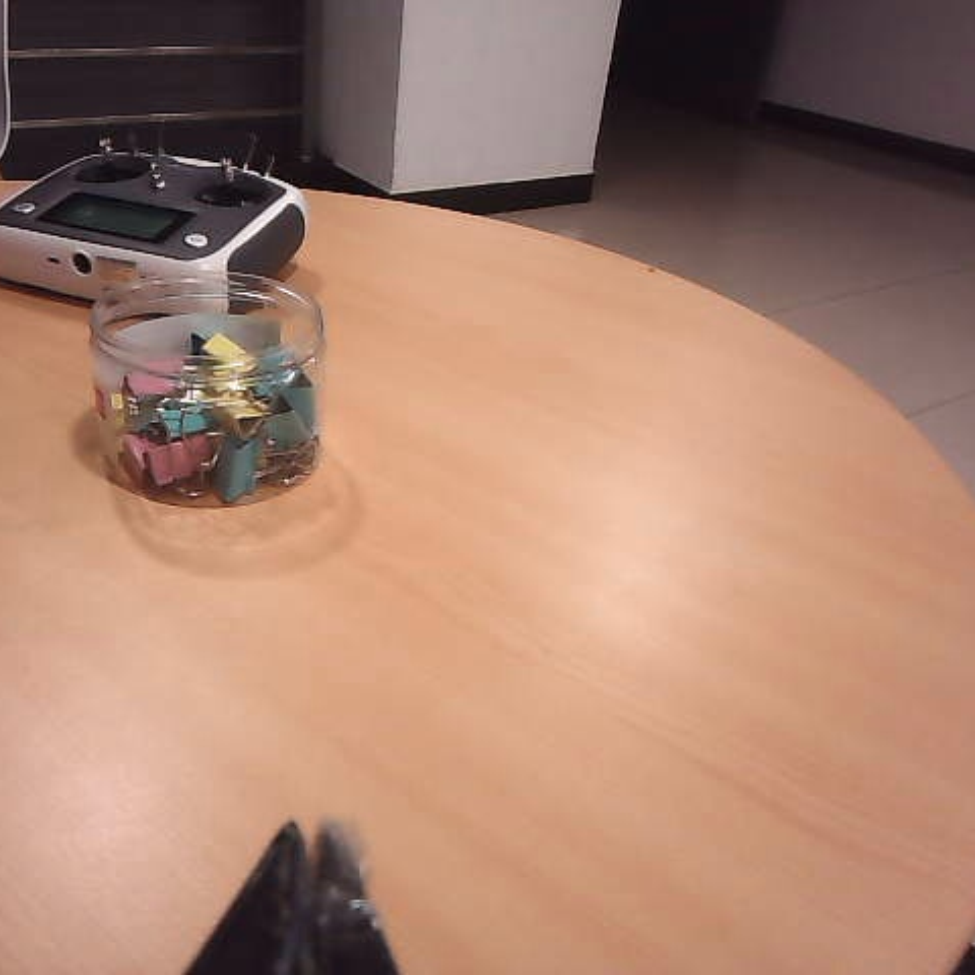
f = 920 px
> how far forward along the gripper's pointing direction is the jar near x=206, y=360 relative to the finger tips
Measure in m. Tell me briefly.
0.273 m along the approach axis.
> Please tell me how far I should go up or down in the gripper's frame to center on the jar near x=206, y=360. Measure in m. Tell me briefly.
You'd move 0.067 m down.
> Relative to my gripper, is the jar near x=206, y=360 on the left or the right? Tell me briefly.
Should be left.
